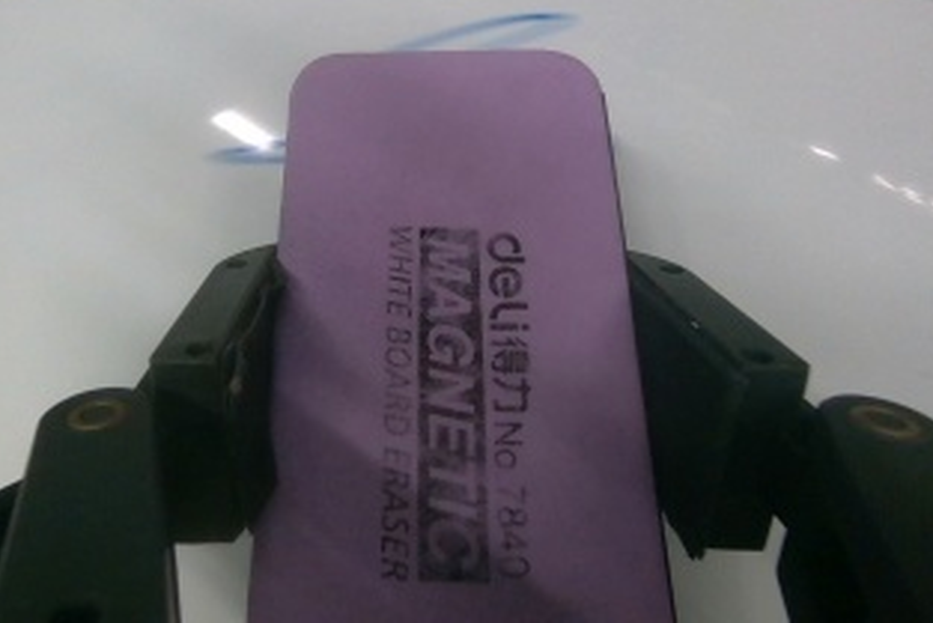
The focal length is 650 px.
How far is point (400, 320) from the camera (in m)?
0.08
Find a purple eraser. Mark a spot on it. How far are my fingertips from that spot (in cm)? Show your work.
Where the fingertips would meet: at (431, 302), depth ~ 11.2 cm
Purple eraser: at (463, 508), depth ~ 7.4 cm
Forward = object depth - fingertip depth = 7.4 - 11.2 = -3.8 cm
Right of the fingertips ~ 0.1 cm
Down from the fingertips ~ 2.1 cm
Distance = sqrt(forward**2 + right**2 + down**2) = sqrt((-3.8)**2 + 0.1**2 + 2.1**2) = 4.3 cm
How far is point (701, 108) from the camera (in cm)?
13.4
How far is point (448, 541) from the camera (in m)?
0.07
